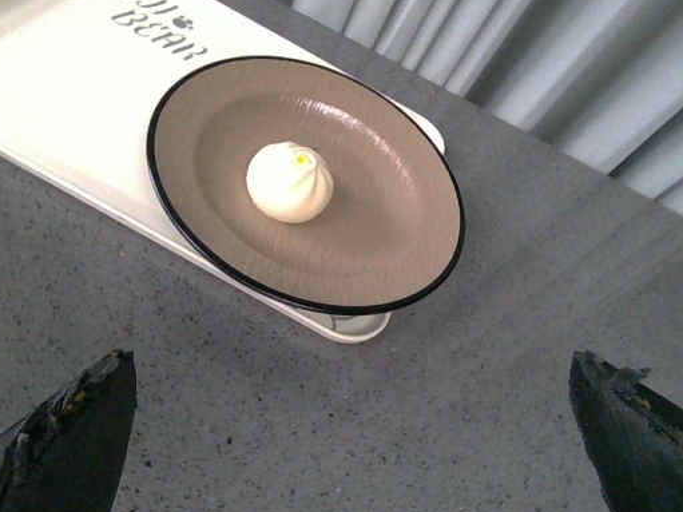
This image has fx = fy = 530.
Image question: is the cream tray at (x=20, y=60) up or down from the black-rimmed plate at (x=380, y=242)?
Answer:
Up.
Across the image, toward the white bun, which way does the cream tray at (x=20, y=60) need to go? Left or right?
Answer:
Right.
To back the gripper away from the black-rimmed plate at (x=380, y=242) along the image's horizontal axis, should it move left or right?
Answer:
Left.
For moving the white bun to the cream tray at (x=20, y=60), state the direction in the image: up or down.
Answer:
Up.
